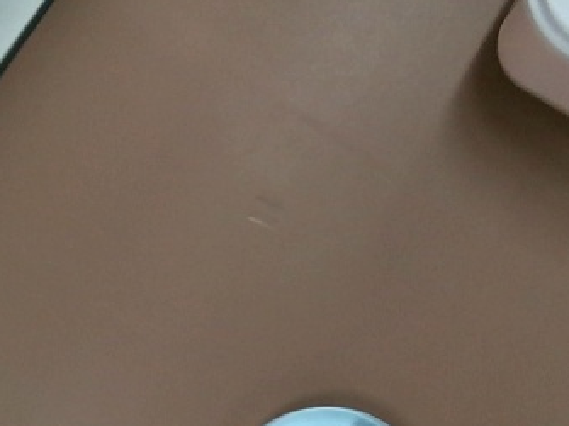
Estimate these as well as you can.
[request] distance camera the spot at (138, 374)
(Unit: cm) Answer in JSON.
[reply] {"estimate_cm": 59.6}
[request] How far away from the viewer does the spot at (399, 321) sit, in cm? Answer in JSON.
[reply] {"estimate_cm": 61.4}
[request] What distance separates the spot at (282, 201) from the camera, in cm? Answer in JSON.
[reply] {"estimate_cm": 62.4}
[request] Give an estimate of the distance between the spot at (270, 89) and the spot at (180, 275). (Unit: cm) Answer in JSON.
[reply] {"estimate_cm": 19.8}
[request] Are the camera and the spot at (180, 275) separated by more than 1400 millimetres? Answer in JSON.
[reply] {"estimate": false}
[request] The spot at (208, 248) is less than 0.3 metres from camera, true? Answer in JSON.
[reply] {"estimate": false}
